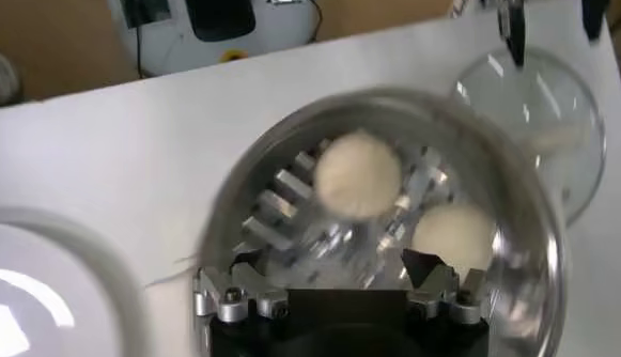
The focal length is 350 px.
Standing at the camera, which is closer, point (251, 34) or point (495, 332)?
point (495, 332)

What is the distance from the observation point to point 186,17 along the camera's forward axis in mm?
966

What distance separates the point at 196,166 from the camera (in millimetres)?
449

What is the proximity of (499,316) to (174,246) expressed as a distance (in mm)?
368

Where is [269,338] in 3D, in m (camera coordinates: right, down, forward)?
(-0.015, 0.061, 0.134)

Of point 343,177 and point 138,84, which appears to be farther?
point 138,84

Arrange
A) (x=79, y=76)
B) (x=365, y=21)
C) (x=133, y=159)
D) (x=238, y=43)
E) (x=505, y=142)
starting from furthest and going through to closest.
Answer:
1. (x=365, y=21)
2. (x=79, y=76)
3. (x=238, y=43)
4. (x=133, y=159)
5. (x=505, y=142)

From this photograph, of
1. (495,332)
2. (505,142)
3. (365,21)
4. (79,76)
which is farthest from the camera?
(365,21)

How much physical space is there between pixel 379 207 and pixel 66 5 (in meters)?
1.351

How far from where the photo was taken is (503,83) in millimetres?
528

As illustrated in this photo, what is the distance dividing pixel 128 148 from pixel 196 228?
12.9cm

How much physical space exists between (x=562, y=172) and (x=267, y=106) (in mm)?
467

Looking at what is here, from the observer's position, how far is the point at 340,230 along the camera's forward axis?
0.333m

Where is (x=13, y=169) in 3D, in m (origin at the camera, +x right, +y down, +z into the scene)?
(-0.347, -0.011, 0.416)

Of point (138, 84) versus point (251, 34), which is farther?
point (251, 34)

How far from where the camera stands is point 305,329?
0.140 m

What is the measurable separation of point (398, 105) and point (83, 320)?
1.376 ft

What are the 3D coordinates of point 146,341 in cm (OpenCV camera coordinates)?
(-19.8, 19.8, 43.0)

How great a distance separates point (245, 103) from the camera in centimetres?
46.6

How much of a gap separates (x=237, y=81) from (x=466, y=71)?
34.5 centimetres

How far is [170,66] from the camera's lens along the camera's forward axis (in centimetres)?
96.1

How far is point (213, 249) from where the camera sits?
29.4 centimetres

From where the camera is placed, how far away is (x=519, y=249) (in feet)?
1.057
